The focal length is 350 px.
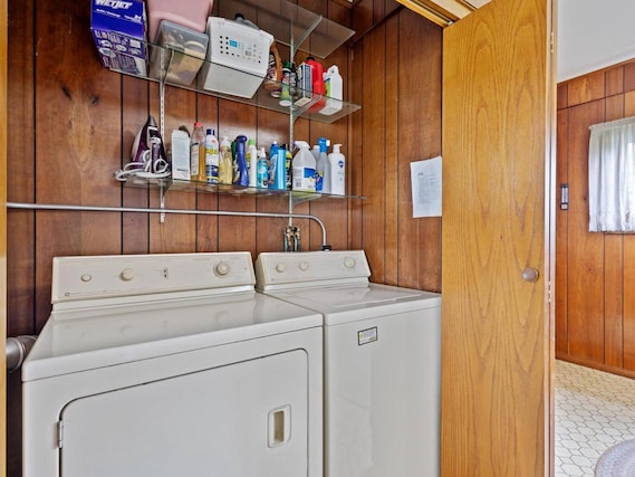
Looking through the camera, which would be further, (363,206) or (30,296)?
(363,206)

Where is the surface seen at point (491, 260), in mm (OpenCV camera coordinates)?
(659, 84, 1317)

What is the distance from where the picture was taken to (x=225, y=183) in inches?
61.0

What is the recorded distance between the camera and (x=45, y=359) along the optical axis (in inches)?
30.6

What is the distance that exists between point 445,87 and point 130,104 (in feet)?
4.37

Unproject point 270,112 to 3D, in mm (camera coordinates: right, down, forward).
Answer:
(-243, -659, 1866)

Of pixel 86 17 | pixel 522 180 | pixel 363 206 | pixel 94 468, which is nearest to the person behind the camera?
pixel 94 468

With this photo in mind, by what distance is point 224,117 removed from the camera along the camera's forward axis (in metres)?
1.73

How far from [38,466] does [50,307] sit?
2.55ft

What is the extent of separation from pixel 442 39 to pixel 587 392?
9.01ft

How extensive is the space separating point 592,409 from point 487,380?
1.71 m

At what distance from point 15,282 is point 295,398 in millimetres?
1097

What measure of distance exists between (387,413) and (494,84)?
50.5 inches

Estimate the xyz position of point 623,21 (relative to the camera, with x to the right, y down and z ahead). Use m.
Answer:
(2.00, -1.42, 2.25)

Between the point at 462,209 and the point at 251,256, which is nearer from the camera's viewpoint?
the point at 462,209

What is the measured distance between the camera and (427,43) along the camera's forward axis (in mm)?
1621

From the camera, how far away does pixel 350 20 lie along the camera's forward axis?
2.08 metres

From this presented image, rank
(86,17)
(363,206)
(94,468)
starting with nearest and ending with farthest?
(94,468) → (86,17) → (363,206)

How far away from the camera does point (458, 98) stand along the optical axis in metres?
1.43

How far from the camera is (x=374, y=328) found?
1245 millimetres

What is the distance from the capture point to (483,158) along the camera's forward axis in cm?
134

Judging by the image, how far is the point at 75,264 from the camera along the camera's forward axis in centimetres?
128

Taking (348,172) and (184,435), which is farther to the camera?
(348,172)
